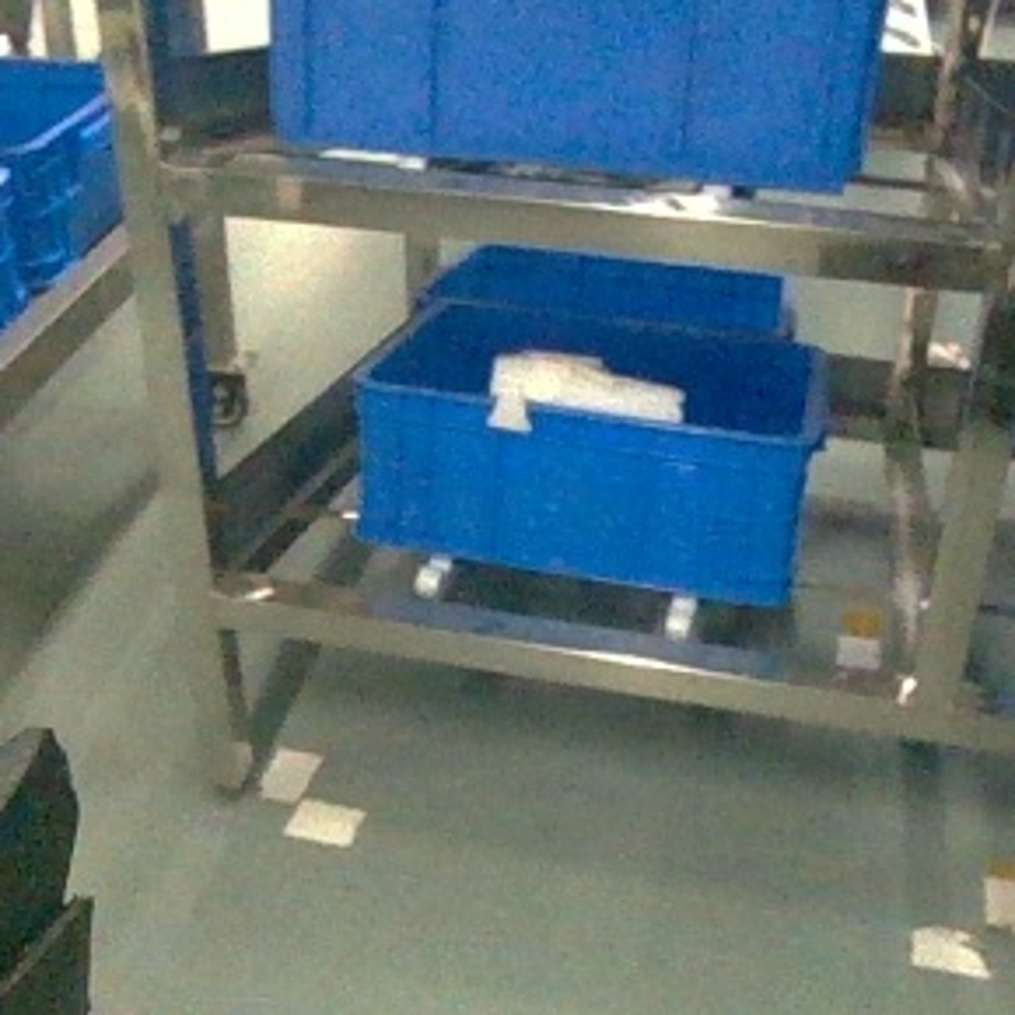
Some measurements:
1. Width across the blue box located at column 614, row 498, please.
1.3 ft
2. Give me the depth of the blue box located at column 614, row 498.
4.2 ft
